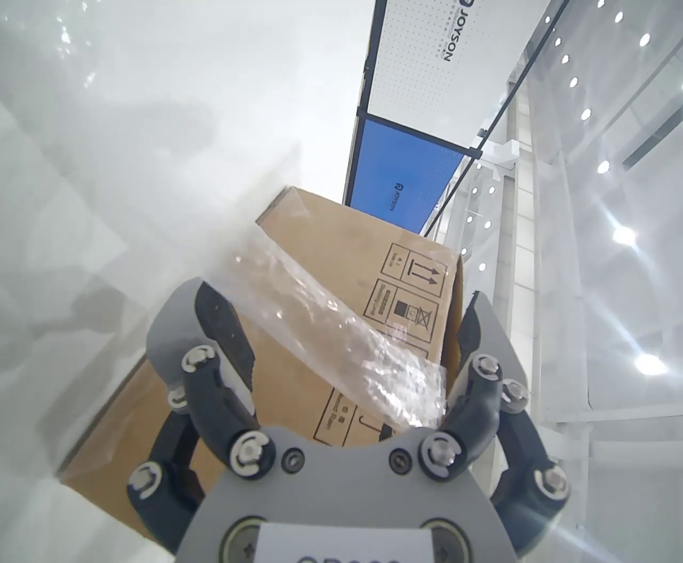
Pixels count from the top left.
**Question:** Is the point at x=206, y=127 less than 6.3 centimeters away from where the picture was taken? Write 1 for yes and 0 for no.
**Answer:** 0

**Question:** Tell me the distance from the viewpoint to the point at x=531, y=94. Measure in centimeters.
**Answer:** 539 centimeters

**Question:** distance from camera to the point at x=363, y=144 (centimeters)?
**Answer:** 246 centimeters

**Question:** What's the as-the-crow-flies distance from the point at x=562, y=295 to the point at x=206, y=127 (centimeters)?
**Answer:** 559 centimeters

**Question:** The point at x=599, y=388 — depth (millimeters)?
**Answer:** 3308 millimeters

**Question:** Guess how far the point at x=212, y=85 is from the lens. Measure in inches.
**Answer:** 4 inches

